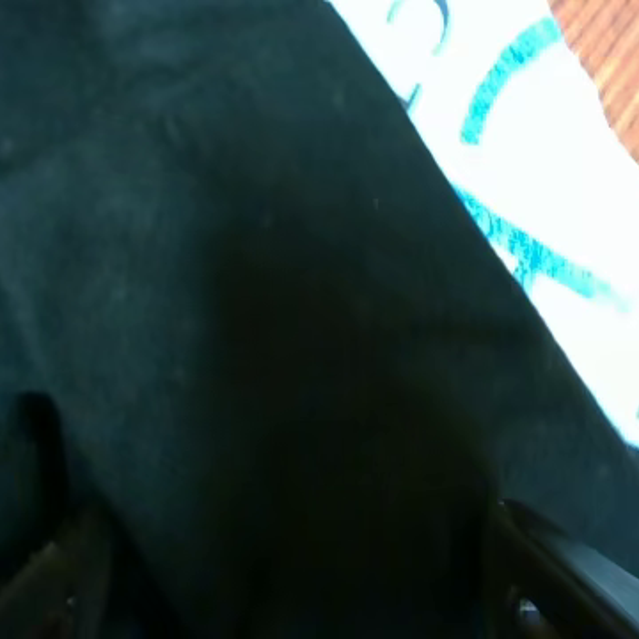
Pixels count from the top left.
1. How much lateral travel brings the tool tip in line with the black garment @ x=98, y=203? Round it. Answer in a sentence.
To be in line with the black garment @ x=98, y=203, the fingertips should slide 3 cm left.
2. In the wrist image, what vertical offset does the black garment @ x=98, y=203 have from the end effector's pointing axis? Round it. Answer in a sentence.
The up/down move of the end effector in its own frame that lines it up with the black garment @ x=98, y=203 is 5 cm up.
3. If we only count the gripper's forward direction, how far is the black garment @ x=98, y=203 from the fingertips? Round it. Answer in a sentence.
In the gripper's forward direction, the gap from the tips to the black garment @ x=98, y=203 measures 2 cm.
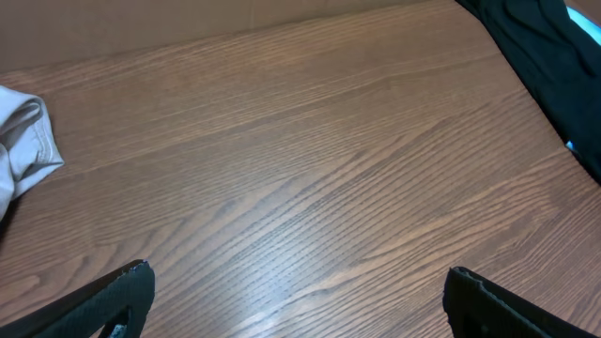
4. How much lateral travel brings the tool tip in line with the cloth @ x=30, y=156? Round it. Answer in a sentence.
To be in line with the cloth @ x=30, y=156, the fingertips should slide 27 cm left.
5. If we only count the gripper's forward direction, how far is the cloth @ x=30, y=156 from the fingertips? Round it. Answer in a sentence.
In the gripper's forward direction, the gap from the tips to the cloth @ x=30, y=156 measures 20 cm.
